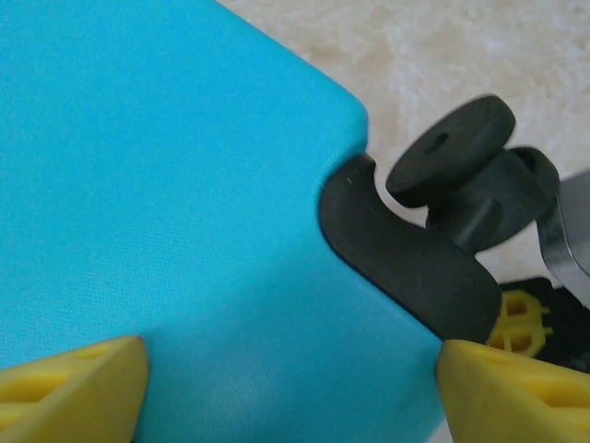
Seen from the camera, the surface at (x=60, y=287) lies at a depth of 10.1cm.
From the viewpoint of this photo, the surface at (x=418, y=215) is 32.8cm away.
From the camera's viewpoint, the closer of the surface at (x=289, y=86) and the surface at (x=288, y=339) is the surface at (x=288, y=339).
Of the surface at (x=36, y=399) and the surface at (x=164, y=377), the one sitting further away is the surface at (x=164, y=377).
